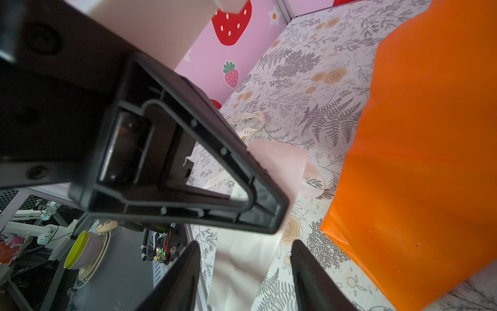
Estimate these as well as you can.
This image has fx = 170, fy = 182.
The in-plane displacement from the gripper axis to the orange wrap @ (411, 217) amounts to 0.16 meters right and 0.04 meters down.
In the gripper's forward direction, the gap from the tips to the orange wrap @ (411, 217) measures 0.06 meters.
